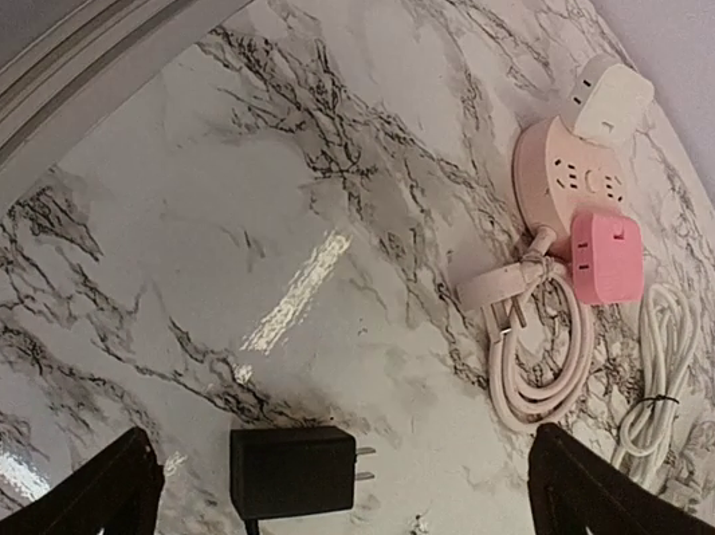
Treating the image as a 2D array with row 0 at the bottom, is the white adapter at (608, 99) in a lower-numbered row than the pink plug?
No
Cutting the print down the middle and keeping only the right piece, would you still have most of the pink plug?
Yes
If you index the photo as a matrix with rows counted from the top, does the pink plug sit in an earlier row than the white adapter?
No
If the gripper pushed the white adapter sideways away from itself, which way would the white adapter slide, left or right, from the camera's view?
Right
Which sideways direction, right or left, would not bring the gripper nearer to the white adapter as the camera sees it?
Left
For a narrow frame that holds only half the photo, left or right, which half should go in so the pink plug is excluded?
Left
